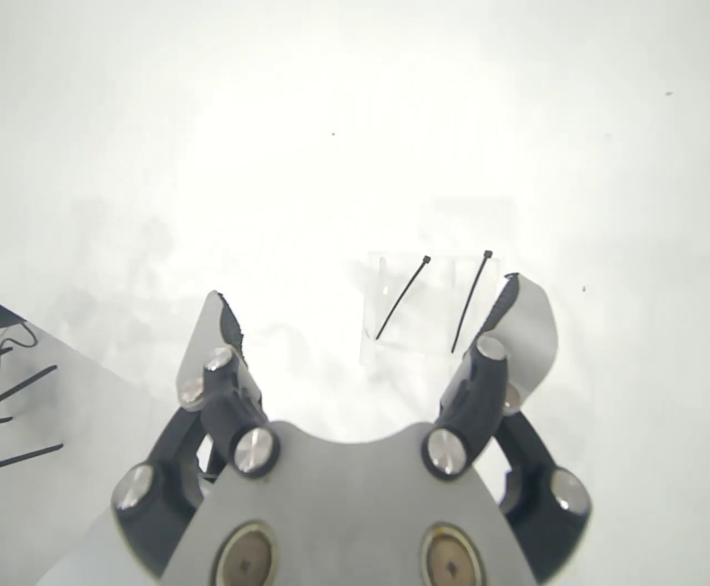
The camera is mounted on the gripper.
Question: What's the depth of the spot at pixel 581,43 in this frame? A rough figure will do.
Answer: Roughly 18cm

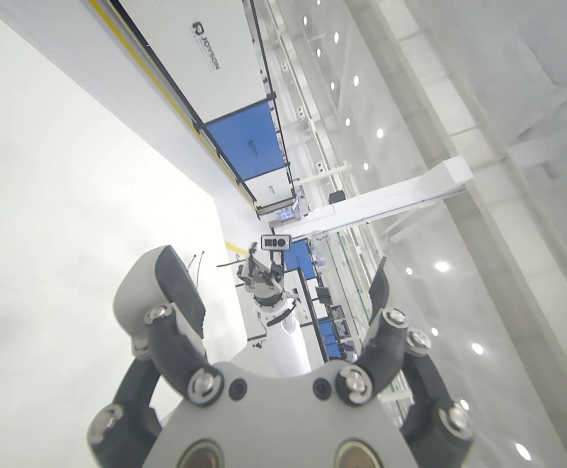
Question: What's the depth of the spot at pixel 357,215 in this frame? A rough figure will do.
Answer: Roughly 334cm

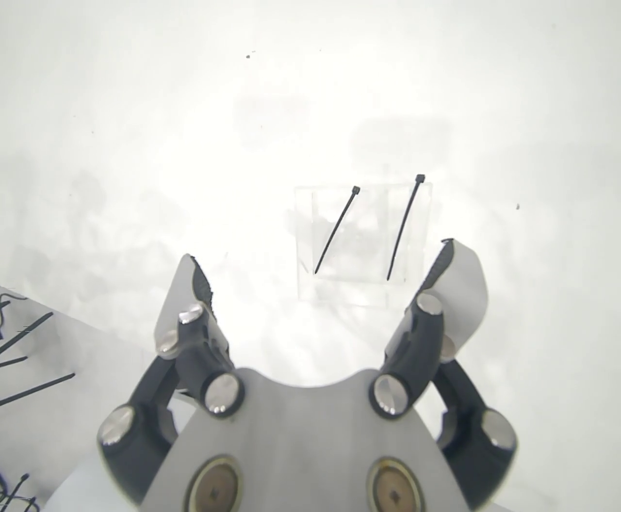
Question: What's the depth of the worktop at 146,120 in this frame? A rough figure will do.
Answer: Roughly 21cm

